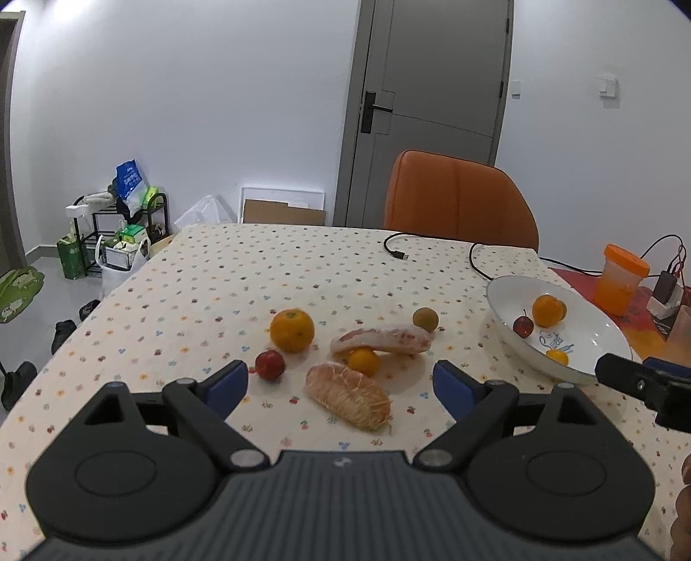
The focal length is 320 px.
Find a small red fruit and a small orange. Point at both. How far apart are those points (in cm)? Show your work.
Small red fruit: at (270, 365), depth ~ 23.6 cm
Small orange: at (363, 359), depth ~ 25.0 cm
Gap across the image ~ 7.2 cm
Depth gap = 25.0 - 23.6 = 1.4 cm
Distance = sqrt(gap across the image**2 + depth gap**2) = sqrt(7.2**2 + 1.4**2) = 7.3 cm
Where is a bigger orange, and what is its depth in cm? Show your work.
Position in the image: (291, 330)
Opposite edges: (269, 330), (314, 330)
Size in the image = 314 - 269 = 45 px
Physical size ~ 3.8 cm
Distance = focal length * physical size / size in the image = 320 * 3.8 / 45 = 27.0 cm
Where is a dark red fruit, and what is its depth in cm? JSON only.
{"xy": [524, 326], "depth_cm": 31.6}
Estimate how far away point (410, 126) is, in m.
1.539
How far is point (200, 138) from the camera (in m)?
1.511
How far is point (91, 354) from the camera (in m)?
0.223
